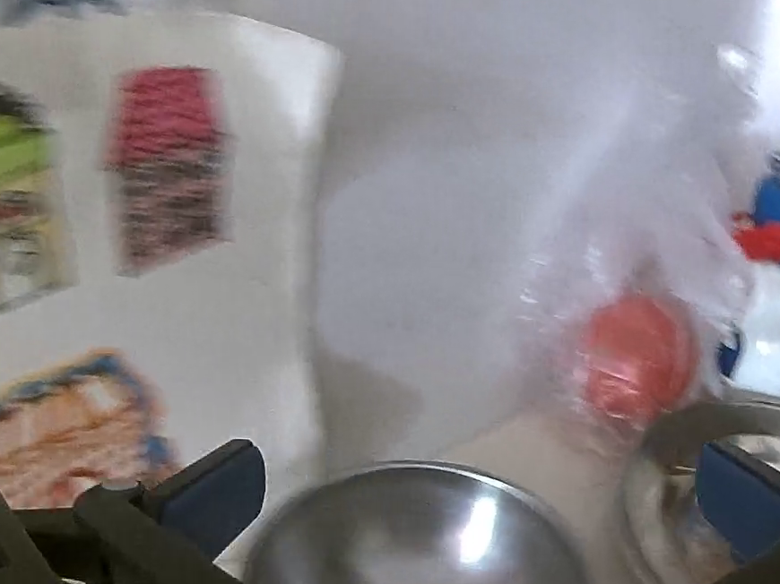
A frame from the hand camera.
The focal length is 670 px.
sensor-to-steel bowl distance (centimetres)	25.1
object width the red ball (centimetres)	7.2
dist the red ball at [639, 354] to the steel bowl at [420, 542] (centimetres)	14.5
